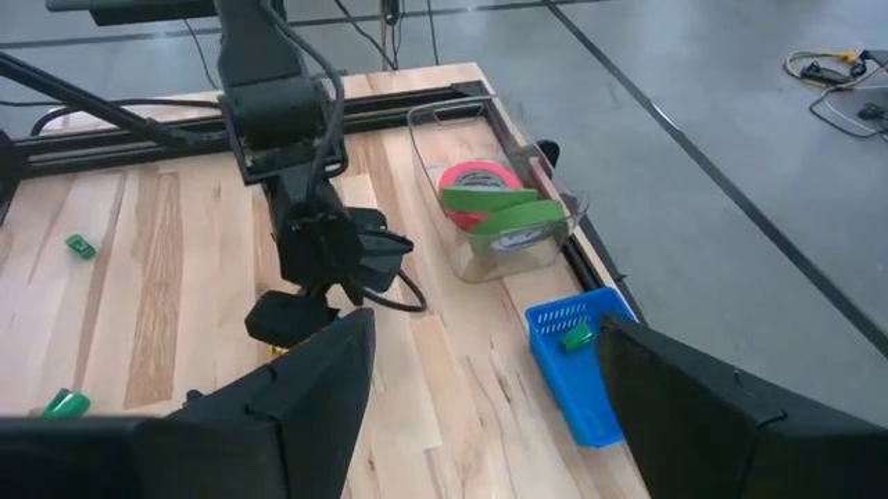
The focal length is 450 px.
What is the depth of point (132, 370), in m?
0.485
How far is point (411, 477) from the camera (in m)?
0.433
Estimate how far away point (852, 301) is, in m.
1.625
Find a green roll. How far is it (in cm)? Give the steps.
Location: (464, 198)
Endpoints: (440, 198), (536, 198)
Size in pixels = 536 - 440 = 96 px
Real size ≈ 11.4 cm
Depth = focal length × real size / size in pixels = 450 × 11.4 / 96 = 53.4 cm
